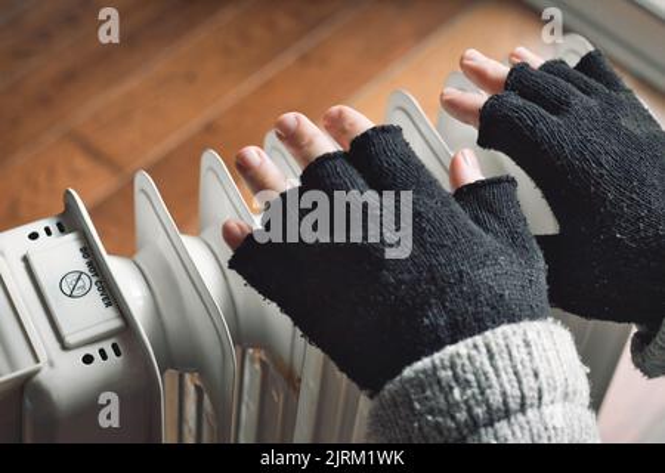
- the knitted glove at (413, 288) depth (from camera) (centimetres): 61.9
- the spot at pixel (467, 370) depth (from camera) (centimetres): 60.0
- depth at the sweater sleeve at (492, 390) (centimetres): 59.8
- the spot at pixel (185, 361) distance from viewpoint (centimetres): 69.7
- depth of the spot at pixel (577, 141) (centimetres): 66.8
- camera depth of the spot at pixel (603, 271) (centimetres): 66.5
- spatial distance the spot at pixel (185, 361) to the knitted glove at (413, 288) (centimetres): 13.1
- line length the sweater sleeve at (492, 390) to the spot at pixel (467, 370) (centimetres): 1.3
